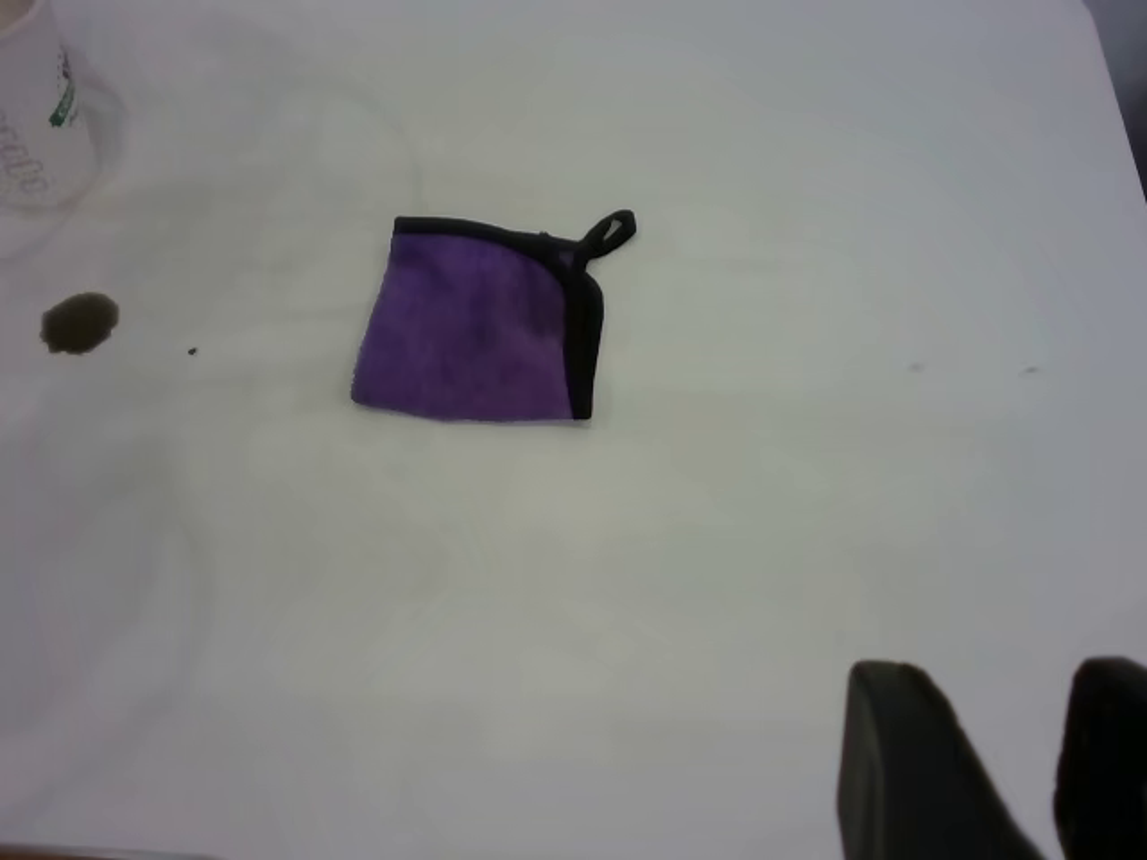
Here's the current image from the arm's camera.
What's the distance to the rag from the camera position? No need to be exact. 552 mm.
How far should the jaws open to grab the stain? No need to be exact. 40 mm.
